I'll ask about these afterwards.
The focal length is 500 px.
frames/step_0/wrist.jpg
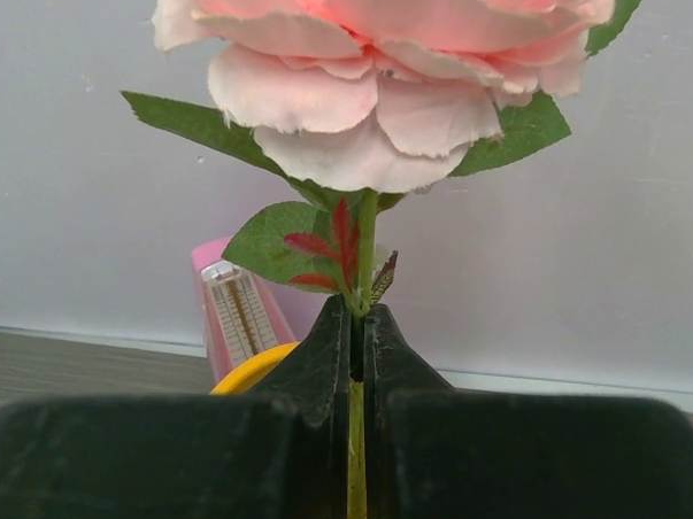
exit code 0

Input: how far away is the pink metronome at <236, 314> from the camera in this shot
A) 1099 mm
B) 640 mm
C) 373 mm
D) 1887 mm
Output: C)
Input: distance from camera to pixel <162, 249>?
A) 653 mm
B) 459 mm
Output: B)
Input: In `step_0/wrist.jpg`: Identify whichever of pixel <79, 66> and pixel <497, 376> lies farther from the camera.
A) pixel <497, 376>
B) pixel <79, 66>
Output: A)
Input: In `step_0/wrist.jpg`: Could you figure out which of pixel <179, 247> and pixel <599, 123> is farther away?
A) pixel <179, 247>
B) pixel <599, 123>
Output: A)
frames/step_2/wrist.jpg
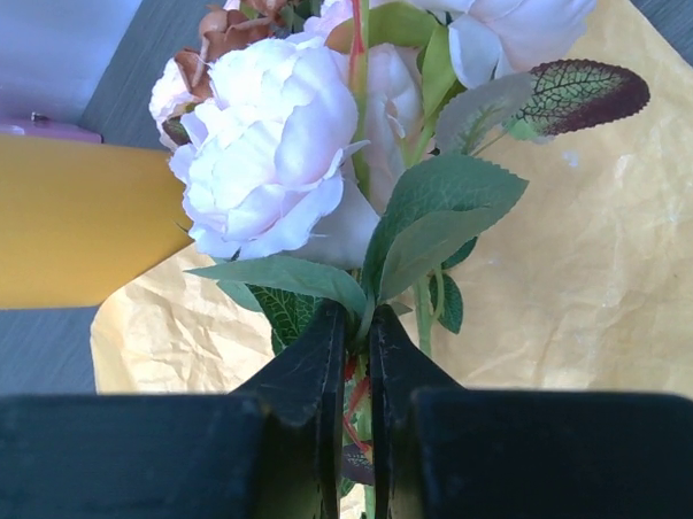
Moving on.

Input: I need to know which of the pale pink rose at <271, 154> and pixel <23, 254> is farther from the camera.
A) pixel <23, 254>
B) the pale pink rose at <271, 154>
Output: A)
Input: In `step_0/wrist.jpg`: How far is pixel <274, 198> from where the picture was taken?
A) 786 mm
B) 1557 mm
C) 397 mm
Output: C)
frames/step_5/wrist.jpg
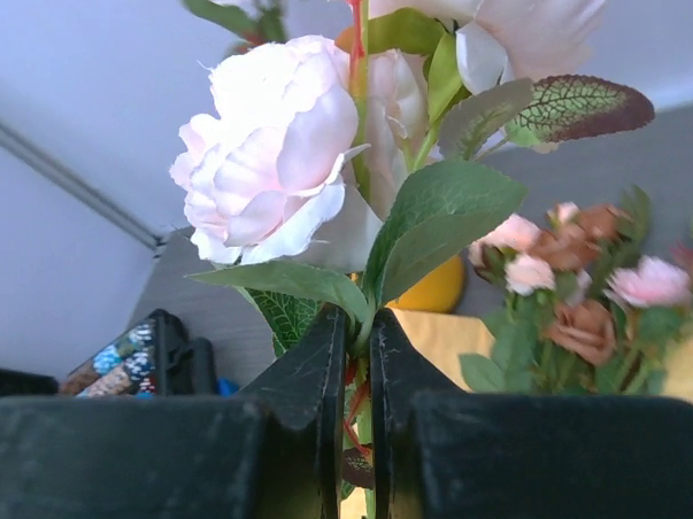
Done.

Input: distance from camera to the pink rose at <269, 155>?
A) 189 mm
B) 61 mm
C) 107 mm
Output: C)
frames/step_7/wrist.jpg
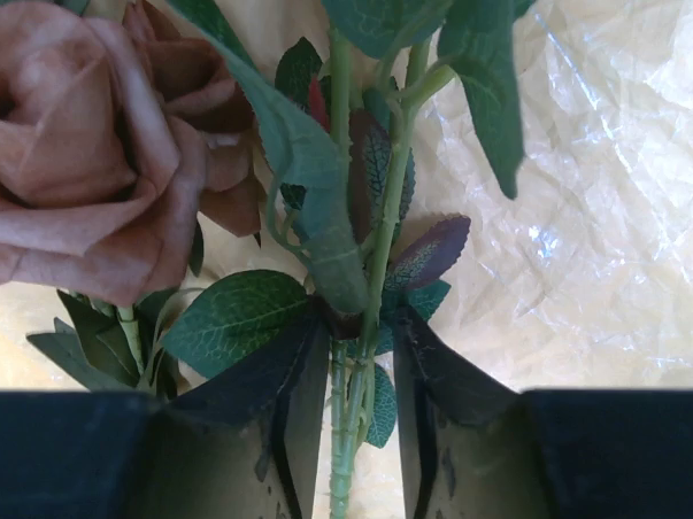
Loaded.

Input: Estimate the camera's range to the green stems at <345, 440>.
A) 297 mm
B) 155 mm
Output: B)
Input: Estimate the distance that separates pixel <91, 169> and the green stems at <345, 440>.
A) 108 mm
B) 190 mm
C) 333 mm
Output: A)
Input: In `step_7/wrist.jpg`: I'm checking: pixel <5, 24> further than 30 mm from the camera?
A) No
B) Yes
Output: B)
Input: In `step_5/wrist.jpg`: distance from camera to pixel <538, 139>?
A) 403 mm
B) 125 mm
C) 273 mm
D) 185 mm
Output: B)
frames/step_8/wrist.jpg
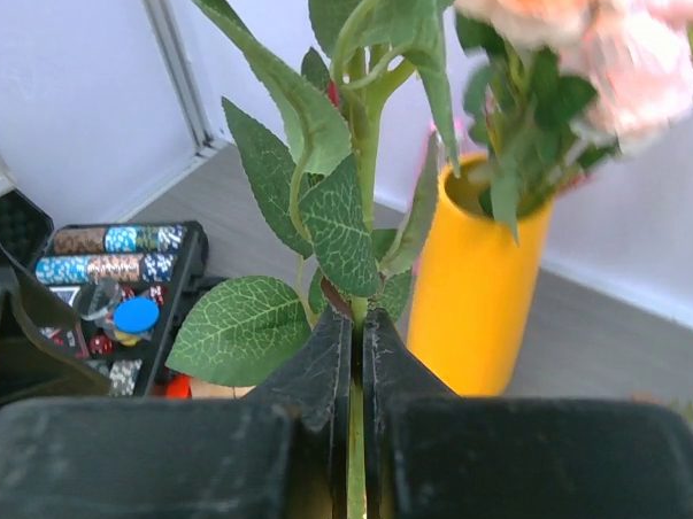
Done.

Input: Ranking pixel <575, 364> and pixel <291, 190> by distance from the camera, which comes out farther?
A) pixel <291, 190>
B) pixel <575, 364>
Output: B)
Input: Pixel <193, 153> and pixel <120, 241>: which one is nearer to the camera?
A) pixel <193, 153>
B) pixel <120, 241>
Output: B)
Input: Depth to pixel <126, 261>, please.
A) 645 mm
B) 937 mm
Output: A)
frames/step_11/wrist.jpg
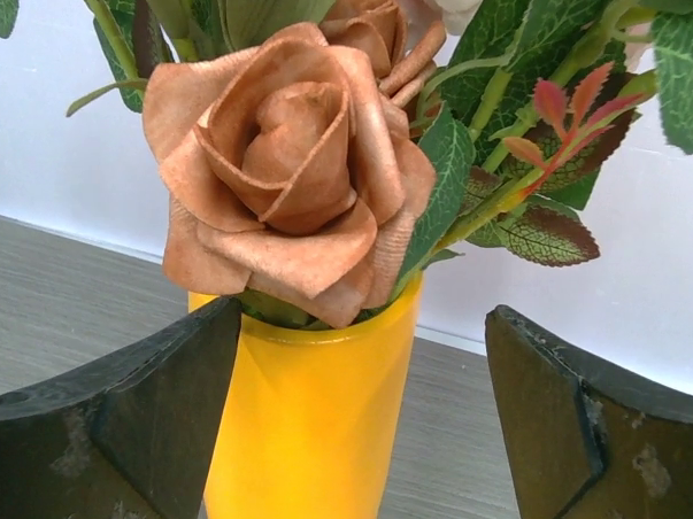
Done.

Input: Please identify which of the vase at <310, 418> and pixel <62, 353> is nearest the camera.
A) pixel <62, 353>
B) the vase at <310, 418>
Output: B)
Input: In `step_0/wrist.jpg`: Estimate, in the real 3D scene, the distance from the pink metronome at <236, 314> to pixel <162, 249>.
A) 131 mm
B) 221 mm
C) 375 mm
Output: A)
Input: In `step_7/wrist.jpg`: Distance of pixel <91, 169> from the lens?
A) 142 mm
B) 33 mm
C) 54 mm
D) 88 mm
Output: D)
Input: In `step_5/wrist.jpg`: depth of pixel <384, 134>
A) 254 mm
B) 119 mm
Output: B)
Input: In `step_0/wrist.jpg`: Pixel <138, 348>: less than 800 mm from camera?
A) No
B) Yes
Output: B)
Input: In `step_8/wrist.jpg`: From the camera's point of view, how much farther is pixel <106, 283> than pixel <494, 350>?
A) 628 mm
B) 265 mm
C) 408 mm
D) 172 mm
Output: D)
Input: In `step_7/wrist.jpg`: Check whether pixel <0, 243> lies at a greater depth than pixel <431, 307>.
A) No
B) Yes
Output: A)
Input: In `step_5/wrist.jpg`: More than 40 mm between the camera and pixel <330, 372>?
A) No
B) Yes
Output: B)
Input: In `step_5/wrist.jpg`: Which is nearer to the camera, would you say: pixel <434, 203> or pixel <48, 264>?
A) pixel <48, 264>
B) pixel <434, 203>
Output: B)
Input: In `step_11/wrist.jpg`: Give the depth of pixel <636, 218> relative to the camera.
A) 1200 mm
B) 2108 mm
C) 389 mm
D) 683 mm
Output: C)
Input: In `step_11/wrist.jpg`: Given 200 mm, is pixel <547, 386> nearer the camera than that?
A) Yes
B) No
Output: A)
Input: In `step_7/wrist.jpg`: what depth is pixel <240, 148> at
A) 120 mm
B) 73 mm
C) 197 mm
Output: A)
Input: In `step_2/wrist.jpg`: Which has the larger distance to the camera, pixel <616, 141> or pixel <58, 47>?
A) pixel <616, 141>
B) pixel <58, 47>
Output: B)
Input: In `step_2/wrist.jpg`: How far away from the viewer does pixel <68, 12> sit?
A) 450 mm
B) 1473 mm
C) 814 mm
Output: A)
